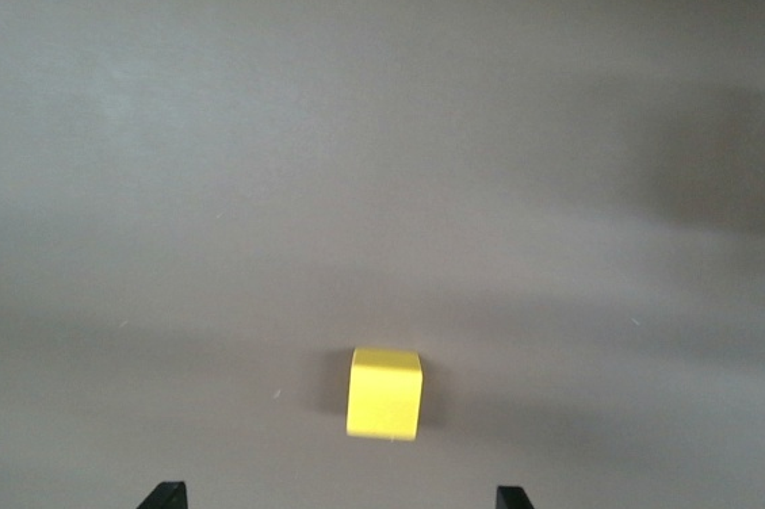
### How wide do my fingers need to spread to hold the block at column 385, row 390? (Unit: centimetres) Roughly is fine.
5 centimeters

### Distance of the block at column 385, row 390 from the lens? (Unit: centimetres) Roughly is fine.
37 centimeters

